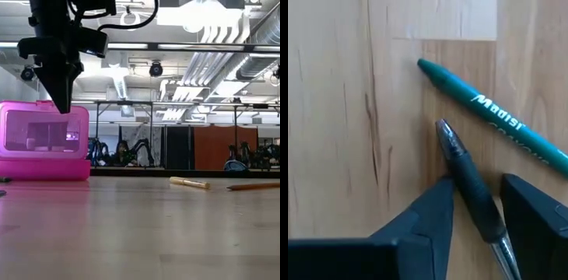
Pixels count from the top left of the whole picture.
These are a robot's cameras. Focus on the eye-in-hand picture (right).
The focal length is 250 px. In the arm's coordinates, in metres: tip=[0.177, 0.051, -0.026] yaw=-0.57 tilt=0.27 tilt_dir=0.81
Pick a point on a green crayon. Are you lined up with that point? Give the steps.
Green crayon: pixel (503, 122)
Going straight down, the gripper lands at: (476, 184)
Offset right in the picture ≈ 0.007 m
Offset up in the picture ≈ 0.027 m
Picture right, in the arm's axes = (cos(yaw), sin(yaw)) = (cos(-0.57), sin(-0.57)) = (0.842, -0.540)
Picture up, in the arm's axes = (-sin(yaw), cos(yaw)) = (0.540, 0.842)
Move = offset right × picture right + offset up × picture up = 0.007 × (0.842, -0.540) + 0.027 × (0.540, 0.842) = (0.020, 0.019) m
Target = tip + move = (0.177, 0.051) + (0.020, 0.019) = (0.197, 0.070) m
Distance to move = √(0.020² + 0.019²) = 0.028 m
Lined up (within 0.02 m)? 0.028 ≥ 0.02, so no
